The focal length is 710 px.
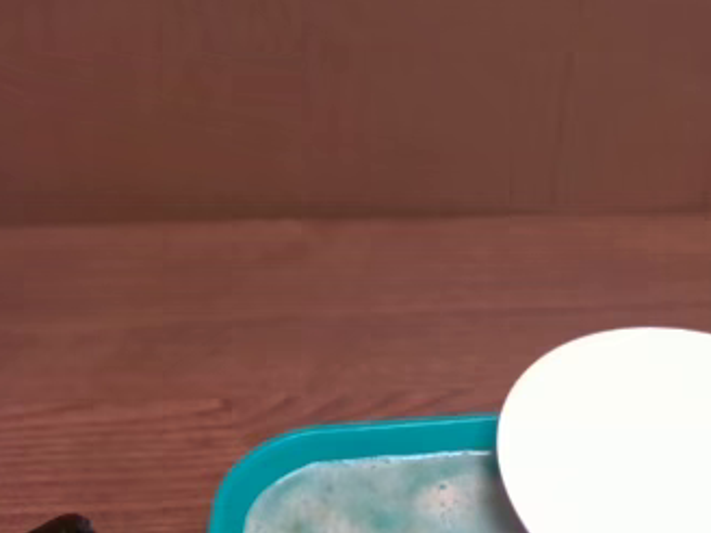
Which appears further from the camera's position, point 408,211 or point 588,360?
point 408,211

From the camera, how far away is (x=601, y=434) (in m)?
0.334

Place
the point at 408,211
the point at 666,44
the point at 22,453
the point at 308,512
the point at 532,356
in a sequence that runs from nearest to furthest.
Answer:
the point at 308,512, the point at 22,453, the point at 532,356, the point at 666,44, the point at 408,211

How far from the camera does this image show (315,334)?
46.3 cm

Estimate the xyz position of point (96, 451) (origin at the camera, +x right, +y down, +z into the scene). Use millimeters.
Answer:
(-132, 96, 375)

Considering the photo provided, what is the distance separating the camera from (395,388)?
0.405 meters

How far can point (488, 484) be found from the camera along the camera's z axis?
321 mm

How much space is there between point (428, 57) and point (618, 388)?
1.065 ft

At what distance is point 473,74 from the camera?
570 mm

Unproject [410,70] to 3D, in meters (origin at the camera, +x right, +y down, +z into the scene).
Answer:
(0.046, -0.157, 0.572)

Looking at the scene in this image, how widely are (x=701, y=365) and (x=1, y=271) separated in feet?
1.637

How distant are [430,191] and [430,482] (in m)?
0.343

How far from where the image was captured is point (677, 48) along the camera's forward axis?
0.550m

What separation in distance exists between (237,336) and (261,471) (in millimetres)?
148

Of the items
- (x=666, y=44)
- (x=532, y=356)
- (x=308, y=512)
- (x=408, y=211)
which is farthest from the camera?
(x=408, y=211)

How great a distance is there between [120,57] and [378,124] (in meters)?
0.206

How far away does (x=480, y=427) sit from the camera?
1.119 ft

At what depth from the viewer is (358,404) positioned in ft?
1.296

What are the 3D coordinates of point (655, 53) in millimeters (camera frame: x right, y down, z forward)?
(243, -173, 552)

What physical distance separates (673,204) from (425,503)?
0.431 metres

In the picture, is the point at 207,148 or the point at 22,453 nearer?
the point at 22,453

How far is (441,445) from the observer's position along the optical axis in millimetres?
341

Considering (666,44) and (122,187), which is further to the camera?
(122,187)
